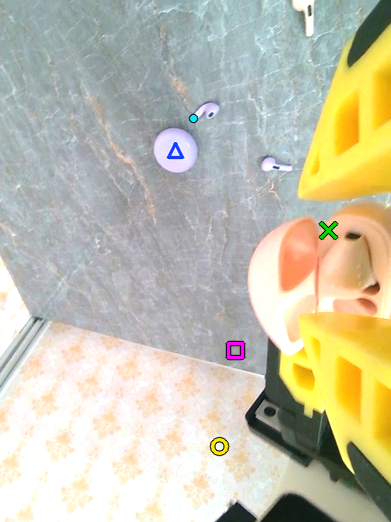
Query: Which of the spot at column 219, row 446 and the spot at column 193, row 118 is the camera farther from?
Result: The spot at column 219, row 446 lies farther out.
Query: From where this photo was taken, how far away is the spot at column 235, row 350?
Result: Maybe 63.8 cm.
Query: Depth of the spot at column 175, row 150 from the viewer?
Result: 34.8 cm, roughly.
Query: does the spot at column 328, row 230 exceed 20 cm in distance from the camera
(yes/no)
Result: No.
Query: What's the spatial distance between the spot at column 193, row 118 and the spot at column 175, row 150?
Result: I'd say 3.8 cm.
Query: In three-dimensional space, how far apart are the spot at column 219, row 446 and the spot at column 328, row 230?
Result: That's roughly 68.8 cm.
